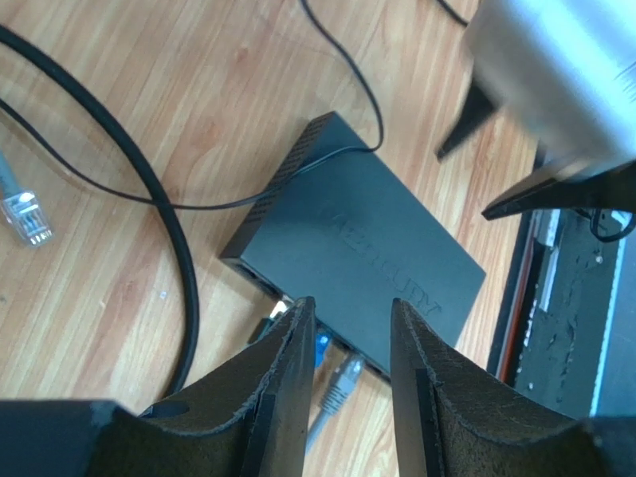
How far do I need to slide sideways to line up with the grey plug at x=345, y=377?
Left by 0.5 centimeters
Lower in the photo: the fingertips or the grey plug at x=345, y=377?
The grey plug at x=345, y=377
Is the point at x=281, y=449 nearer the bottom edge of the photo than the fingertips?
Yes
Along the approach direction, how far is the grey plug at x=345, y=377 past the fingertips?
5.1 centimeters
